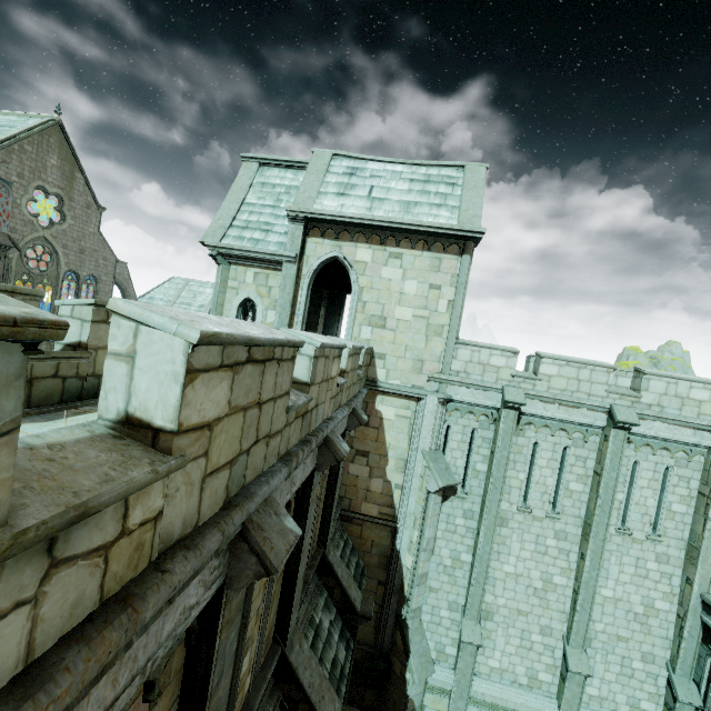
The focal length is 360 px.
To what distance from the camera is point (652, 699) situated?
11.6 metres

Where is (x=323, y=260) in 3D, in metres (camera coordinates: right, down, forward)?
(-1.17, -3.52, 13.19)

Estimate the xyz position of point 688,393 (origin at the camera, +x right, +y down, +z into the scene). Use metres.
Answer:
(10.75, 1.24, 11.48)

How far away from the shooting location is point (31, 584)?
1.42 m

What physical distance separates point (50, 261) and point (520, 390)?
42.5 m

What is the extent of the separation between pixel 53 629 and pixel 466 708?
51.9ft

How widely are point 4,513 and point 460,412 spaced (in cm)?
1259

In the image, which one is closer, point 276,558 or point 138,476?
point 138,476

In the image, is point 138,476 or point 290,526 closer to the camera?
point 138,476

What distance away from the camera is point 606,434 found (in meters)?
11.8

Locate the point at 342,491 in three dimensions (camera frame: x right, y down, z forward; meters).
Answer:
(-0.47, 5.06, 13.21)

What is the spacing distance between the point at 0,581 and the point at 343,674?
33.1ft

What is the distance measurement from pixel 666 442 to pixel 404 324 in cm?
942

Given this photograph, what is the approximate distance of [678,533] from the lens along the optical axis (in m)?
11.8

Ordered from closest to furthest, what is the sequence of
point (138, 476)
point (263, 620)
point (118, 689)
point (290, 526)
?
point (138, 476), point (118, 689), point (290, 526), point (263, 620)

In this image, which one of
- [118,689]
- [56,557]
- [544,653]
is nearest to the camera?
[56,557]

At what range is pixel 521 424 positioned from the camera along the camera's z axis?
1241cm

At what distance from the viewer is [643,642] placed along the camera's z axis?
11773 millimetres

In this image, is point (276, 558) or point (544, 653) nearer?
point (276, 558)

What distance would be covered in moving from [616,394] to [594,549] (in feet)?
16.8

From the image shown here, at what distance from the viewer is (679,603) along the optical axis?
1165cm

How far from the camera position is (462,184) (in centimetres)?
1269

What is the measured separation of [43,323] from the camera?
124cm
